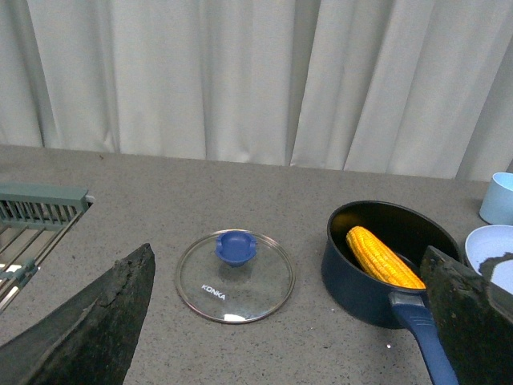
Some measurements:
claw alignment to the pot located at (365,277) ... Right: 4.5 inches; down: 7.7 inches
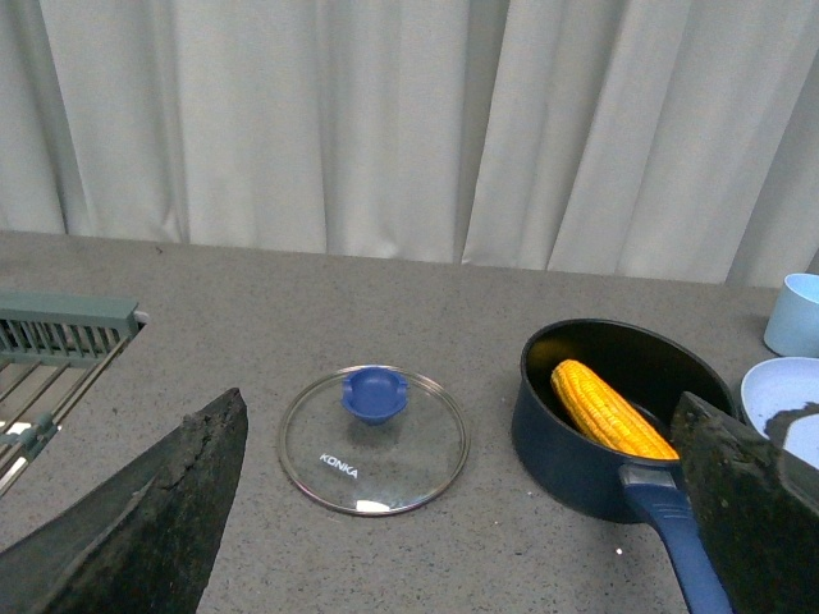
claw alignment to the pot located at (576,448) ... Right: 4.4 inches; down: 8.0 inches
